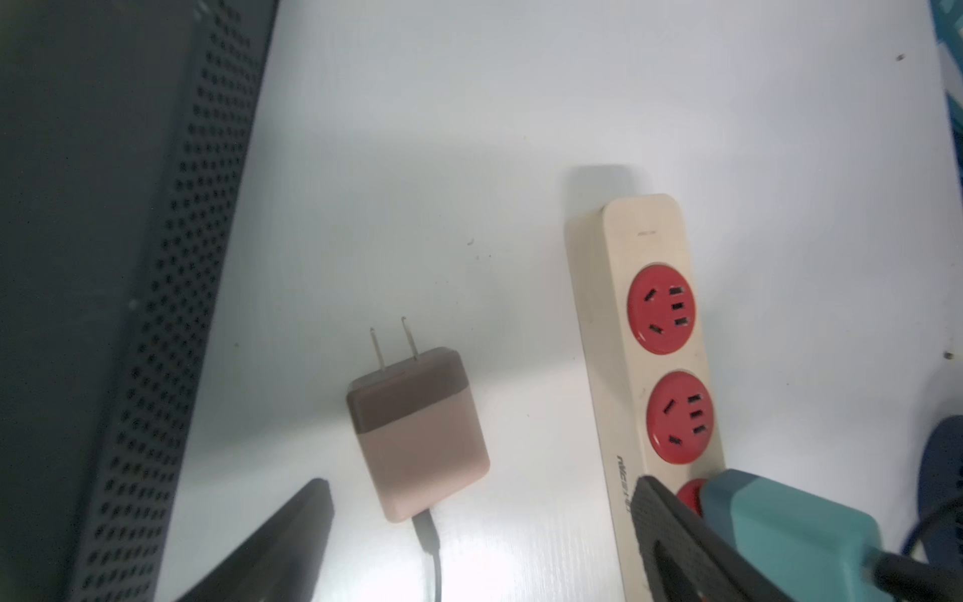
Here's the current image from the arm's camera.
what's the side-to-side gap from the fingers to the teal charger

Just about 0.108 m right.

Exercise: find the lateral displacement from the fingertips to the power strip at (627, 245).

Best guess: 0.063 m right.

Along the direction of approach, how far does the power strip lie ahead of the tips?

It's 0.077 m.

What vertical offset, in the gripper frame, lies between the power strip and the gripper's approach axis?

Estimate: 0.042 m up.

